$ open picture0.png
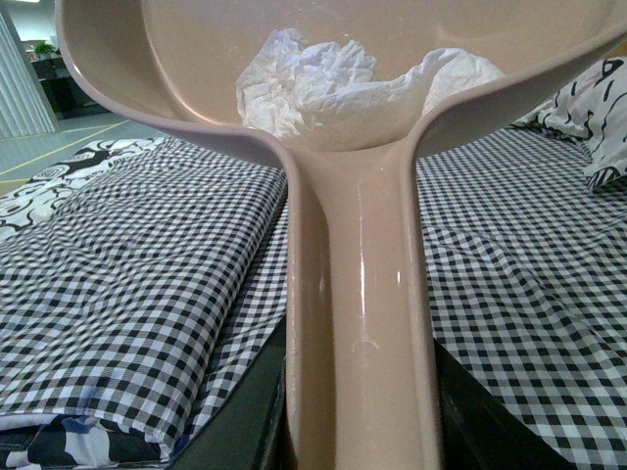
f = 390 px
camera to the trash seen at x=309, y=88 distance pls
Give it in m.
0.136 m

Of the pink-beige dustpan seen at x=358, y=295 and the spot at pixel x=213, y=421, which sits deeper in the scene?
the pink-beige dustpan seen at x=358, y=295

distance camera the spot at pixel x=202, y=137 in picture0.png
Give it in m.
0.101 m

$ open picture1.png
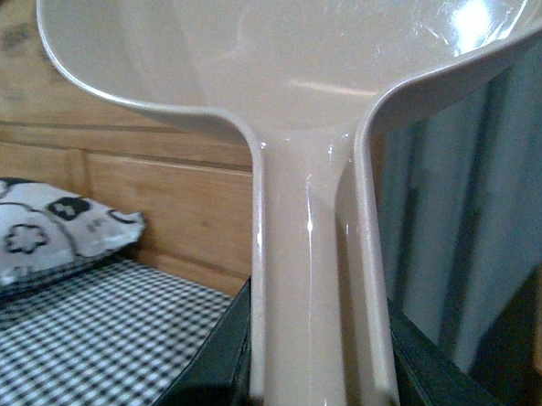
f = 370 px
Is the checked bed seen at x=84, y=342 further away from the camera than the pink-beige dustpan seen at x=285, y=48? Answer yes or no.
yes

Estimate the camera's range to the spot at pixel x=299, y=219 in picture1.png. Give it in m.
0.097 m

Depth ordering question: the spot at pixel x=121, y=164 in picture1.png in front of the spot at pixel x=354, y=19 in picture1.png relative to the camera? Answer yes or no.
no

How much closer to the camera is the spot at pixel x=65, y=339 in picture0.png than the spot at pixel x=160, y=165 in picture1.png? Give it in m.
0.274 m

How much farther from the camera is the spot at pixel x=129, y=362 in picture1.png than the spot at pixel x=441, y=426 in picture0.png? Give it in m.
0.425 m

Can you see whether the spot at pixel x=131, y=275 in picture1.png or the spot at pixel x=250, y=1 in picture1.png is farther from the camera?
the spot at pixel x=131, y=275 in picture1.png

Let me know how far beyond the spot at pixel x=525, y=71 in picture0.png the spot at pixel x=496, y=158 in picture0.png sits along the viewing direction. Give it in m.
0.958 m

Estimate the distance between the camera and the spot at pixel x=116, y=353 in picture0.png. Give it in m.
0.417 m

